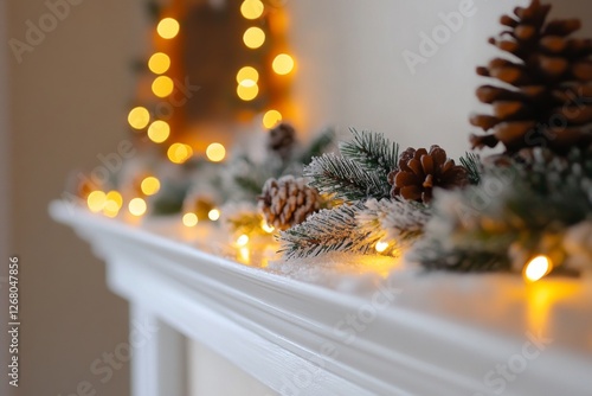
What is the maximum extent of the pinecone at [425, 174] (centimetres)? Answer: Looks like 5.5 centimetres.
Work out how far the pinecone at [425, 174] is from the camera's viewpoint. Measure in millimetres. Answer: Maybe 748 millimetres.
